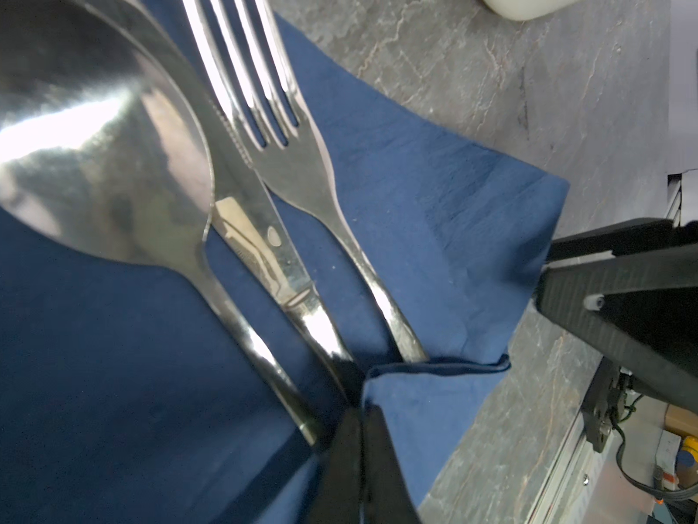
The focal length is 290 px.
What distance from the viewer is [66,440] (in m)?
0.063

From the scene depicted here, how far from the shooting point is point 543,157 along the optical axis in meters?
0.174

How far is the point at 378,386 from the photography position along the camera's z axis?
105 mm

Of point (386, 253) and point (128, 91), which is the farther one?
point (386, 253)

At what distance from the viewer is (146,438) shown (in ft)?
0.234

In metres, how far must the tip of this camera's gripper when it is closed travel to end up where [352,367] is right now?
0.017

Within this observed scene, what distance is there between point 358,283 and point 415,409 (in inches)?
2.19

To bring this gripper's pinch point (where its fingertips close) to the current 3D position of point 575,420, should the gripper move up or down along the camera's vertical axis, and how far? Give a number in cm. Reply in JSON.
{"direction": "down", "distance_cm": 8.1}

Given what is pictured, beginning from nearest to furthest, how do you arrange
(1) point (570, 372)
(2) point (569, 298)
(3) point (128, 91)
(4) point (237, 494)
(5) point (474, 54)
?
(3) point (128, 91)
(4) point (237, 494)
(2) point (569, 298)
(5) point (474, 54)
(1) point (570, 372)

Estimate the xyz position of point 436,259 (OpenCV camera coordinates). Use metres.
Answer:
(0.037, -0.001, 0.122)

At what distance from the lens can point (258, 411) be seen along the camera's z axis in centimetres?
8.6

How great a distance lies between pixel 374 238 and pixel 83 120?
7.8 cm

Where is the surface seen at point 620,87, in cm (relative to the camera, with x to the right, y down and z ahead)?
(23.0, -13.8, 24.1)

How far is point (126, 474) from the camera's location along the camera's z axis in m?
0.070

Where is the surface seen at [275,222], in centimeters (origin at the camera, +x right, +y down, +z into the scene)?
(-2.0, -1.0, 8.2)

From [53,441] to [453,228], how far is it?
0.431 ft

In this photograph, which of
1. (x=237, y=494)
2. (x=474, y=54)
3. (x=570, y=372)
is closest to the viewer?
(x=237, y=494)

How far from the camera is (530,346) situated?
190mm

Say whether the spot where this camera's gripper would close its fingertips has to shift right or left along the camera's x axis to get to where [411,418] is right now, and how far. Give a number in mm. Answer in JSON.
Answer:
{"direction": "right", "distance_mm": 24}

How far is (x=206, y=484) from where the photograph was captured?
0.080 meters

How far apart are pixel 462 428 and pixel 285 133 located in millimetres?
142

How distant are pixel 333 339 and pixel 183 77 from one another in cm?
7.7

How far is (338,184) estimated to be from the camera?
94 mm

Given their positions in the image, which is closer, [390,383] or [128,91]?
[128,91]

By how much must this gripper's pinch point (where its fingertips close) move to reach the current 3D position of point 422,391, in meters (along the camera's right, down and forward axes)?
(0.028, -0.001, 0.023)

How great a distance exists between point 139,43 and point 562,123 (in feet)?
0.728
